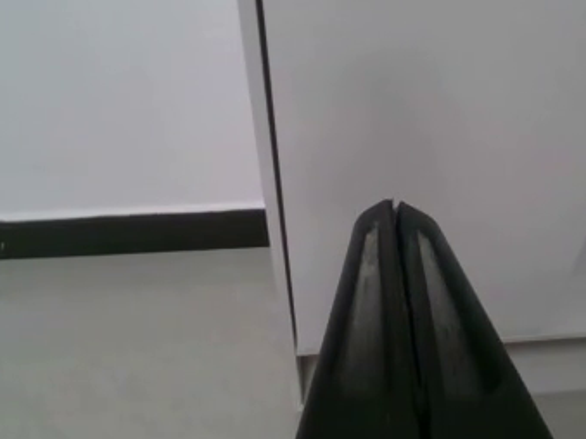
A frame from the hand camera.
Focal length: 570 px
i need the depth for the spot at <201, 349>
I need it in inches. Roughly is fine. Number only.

24

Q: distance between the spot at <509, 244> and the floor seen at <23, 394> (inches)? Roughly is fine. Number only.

20

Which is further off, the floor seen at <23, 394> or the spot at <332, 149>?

floor seen at <23, 394>

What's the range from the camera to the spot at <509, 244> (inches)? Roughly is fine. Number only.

15

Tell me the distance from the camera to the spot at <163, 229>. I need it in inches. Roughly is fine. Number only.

26

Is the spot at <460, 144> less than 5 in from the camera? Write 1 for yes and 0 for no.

0

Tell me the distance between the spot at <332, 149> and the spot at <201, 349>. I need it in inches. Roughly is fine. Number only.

14

